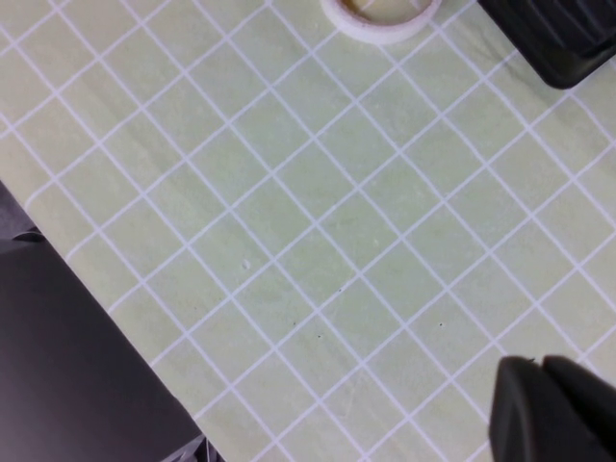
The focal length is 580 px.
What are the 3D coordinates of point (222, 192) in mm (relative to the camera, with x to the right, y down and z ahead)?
(-59, -37, 414)

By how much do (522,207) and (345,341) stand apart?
157 millimetres

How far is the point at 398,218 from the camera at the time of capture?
16.31 inches

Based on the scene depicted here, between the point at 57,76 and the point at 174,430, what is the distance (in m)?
0.56

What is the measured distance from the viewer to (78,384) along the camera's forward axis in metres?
0.77

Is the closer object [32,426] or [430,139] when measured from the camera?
[430,139]

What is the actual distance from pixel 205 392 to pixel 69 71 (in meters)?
0.25

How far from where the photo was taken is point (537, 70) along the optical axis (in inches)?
16.66

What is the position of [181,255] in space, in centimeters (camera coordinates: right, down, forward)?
(-8.7, 0.8, 41.0)

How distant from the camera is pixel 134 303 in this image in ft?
1.33

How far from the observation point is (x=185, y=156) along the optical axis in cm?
41.6

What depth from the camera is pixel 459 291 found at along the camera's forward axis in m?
0.41

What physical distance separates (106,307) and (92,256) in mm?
37

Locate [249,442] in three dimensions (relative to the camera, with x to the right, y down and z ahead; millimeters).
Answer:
(-38, 135, 400)

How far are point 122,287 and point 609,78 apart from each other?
378 mm

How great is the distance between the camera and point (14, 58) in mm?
421

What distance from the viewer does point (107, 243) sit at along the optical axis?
1.346ft

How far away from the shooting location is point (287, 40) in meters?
0.42

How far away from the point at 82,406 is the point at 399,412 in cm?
50.7

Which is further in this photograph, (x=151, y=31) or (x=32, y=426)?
(x=32, y=426)
